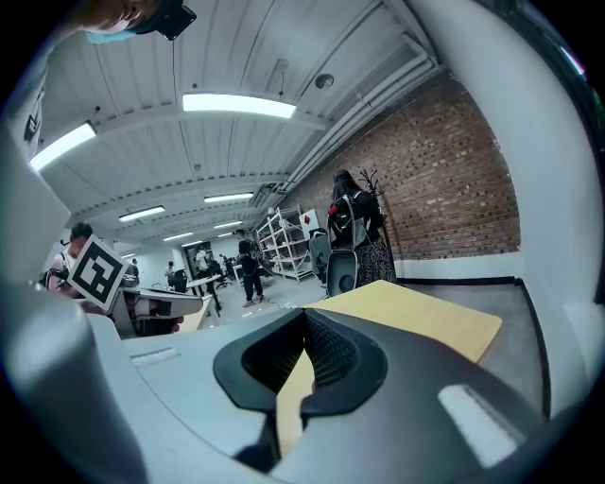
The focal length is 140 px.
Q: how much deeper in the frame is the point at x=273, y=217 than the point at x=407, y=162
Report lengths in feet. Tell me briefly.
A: 7.3 ft farther.
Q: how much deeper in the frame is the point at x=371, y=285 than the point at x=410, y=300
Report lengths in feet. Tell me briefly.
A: 0.9 ft farther.
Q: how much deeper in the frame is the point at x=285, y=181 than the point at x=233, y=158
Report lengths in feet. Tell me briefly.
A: 3.0 ft farther.
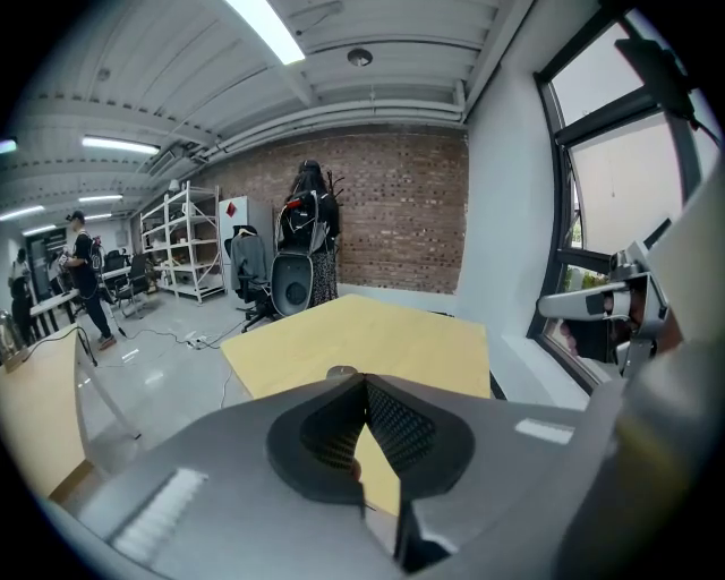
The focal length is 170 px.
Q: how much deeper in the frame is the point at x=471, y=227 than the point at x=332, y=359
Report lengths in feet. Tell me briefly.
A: 4.4 ft farther.
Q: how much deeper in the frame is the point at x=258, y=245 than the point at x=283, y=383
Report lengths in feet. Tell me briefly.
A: 4.8 ft farther.
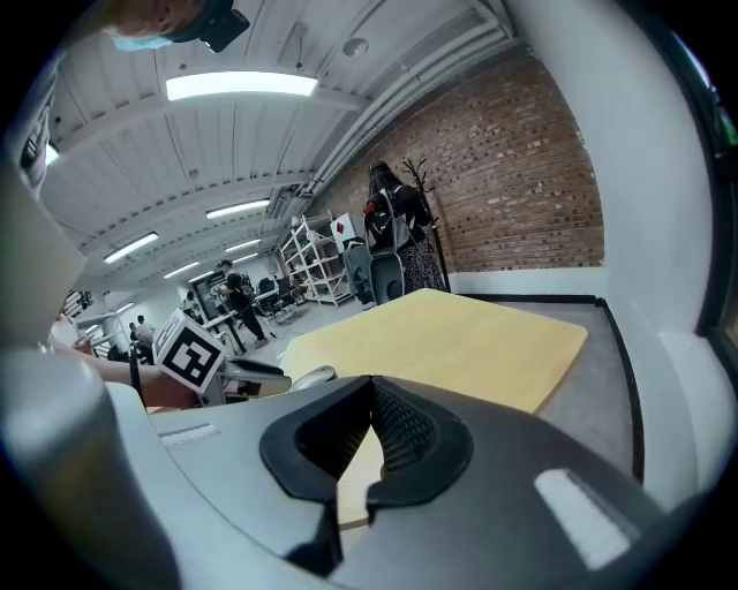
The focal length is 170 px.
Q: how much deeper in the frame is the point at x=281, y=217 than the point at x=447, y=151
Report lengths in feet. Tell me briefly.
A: 8.4 ft farther.
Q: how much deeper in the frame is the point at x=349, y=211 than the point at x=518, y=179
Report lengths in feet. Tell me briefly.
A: 6.2 ft farther.
